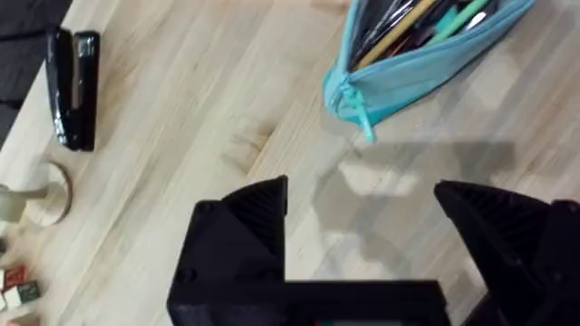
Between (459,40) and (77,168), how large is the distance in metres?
0.535

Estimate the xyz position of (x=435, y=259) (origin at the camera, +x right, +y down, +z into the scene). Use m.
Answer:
(0.157, 0.099, 0.350)

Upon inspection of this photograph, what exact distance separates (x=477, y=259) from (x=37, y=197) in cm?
59.9

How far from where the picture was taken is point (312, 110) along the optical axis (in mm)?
397

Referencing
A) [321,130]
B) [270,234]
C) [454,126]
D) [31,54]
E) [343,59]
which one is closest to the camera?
[270,234]

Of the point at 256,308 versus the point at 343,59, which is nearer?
the point at 256,308

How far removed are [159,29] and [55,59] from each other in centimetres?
14.7

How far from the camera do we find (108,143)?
494 millimetres

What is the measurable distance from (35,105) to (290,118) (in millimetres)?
447

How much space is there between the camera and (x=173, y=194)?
1.491 feet

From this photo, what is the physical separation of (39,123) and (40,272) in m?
0.241

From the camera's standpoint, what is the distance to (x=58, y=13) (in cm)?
176.9

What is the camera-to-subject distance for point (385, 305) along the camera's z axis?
10.3 centimetres

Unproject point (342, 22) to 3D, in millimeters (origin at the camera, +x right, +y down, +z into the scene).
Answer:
(65, -170, 389)

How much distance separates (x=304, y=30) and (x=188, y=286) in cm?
35.6

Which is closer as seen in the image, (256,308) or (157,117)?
(256,308)

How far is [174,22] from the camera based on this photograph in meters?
0.463

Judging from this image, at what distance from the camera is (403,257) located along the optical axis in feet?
1.181

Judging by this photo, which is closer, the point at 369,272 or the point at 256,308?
the point at 256,308

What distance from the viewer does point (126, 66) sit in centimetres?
48.7

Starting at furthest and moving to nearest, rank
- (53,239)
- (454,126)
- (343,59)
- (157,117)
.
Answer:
(53,239), (157,117), (454,126), (343,59)

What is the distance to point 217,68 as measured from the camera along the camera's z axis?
43.9 cm

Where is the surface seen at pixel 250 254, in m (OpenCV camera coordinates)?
(-0.015, 0.035, 0.132)
